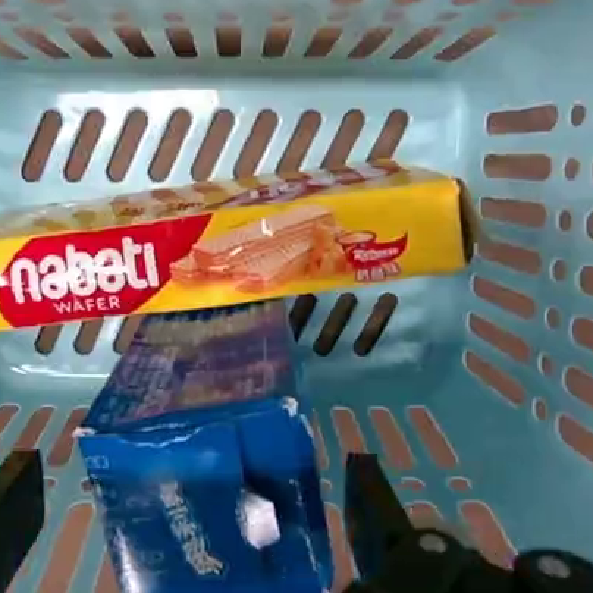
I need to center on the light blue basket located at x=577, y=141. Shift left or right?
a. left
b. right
b.
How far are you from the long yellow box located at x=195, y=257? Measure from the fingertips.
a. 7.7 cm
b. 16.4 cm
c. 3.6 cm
a.
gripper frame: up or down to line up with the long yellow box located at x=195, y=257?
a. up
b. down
a.
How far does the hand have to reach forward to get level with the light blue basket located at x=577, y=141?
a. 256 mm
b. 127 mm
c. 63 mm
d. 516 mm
c.
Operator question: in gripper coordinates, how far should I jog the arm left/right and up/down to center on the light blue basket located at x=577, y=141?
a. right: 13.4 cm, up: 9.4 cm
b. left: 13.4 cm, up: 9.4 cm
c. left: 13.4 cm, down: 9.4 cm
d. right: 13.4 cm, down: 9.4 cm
a.
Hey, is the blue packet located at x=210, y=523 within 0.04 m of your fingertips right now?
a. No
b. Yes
b.
